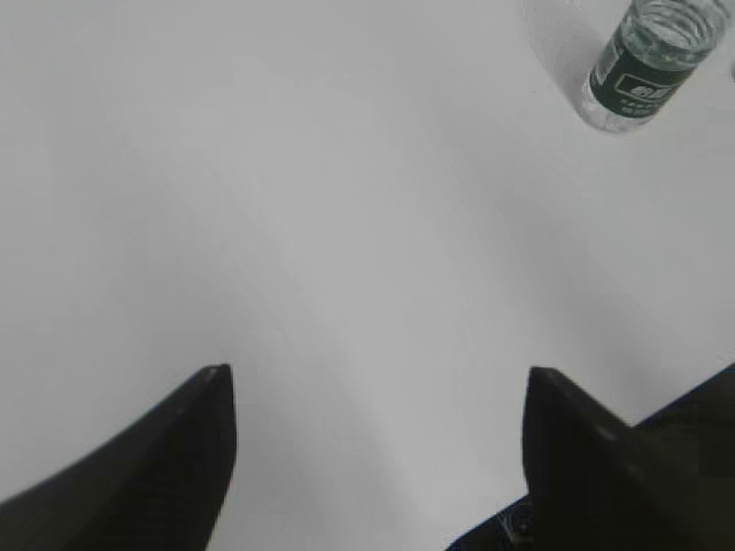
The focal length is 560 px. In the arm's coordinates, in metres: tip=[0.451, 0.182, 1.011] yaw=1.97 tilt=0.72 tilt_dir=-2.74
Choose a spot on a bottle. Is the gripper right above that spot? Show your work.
Bottle: at (643, 63)
Where the gripper would land: (371, 445)
Gap right in the image ≈ 0.174 m
Gap up in the image ≈ 0.235 m
Image right, in the arm's axes = (cos(yaw), sin(yaw)) = (cos(1.97), sin(1.97)) = (-0.389, 0.921)
Image up, in the arm's axes = (-sin(yaw), cos(yaw)) = (-0.921, -0.389)
Move = gap right × image right + gap up × image up = 0.174 × (-0.389, 0.921) + 0.235 × (-0.921, -0.389) = (-0.284, 0.069) m
Goal = tip + move = (0.451, 0.182) + (-0.284, 0.069) = (0.167, 0.251) m
Length of the move = √((-0.284)² + 0.069²) = 0.292 m
Lined up (within 0.02 m)? 0.292 ≥ 0.02, so no
